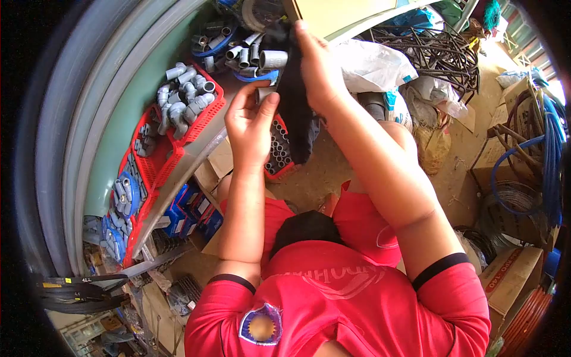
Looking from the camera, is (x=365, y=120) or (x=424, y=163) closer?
(x=365, y=120)

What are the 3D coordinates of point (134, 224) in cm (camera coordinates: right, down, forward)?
(-63.5, 16.0, 49.8)

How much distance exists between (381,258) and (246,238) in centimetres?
29.0

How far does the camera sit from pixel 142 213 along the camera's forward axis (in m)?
0.503

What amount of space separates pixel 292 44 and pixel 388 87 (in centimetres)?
57.6

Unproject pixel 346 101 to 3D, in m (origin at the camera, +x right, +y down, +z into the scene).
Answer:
(0.068, -0.109, 0.221)

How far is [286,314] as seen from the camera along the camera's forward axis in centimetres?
18.6

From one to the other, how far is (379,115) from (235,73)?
1.875 ft

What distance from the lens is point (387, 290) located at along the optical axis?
201 mm

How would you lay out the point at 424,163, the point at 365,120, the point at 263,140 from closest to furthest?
the point at 365,120
the point at 263,140
the point at 424,163

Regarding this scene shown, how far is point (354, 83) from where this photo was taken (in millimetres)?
637

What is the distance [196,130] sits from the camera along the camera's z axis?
45.9cm

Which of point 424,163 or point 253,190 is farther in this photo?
point 424,163

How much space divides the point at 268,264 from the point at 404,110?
0.885 metres

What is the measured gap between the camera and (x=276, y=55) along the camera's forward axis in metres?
0.192

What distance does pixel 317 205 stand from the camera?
101.7 centimetres

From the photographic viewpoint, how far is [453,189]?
933 millimetres

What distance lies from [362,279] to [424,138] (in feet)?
3.323

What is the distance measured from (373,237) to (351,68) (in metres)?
0.667

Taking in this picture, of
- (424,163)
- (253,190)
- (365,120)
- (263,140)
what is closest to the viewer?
(365,120)

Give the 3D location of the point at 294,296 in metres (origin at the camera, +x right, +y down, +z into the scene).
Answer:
(-0.002, 0.156, 0.219)

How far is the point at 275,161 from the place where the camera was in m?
0.820

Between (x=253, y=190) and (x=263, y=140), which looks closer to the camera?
(x=263, y=140)
